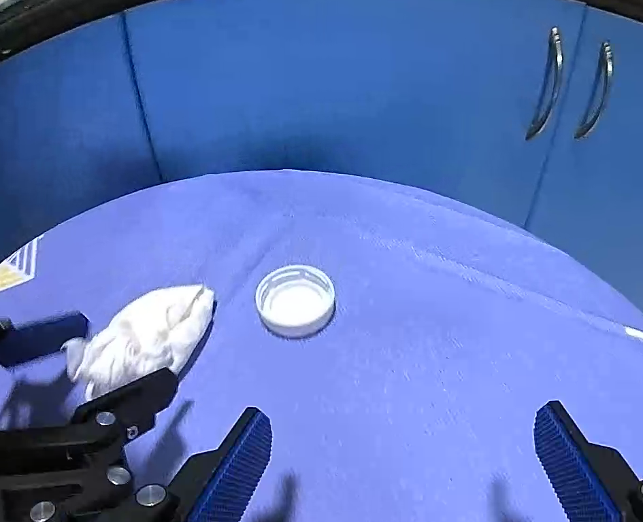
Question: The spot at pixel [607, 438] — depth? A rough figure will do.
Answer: The camera is 6 inches from the spot at pixel [607, 438].

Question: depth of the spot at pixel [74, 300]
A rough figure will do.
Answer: I'd estimate 9 inches.

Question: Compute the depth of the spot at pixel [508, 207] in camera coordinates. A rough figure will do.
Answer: Maybe 16 inches.

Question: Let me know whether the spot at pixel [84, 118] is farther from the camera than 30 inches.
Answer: no

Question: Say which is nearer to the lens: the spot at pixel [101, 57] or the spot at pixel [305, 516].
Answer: That would be the spot at pixel [305, 516].

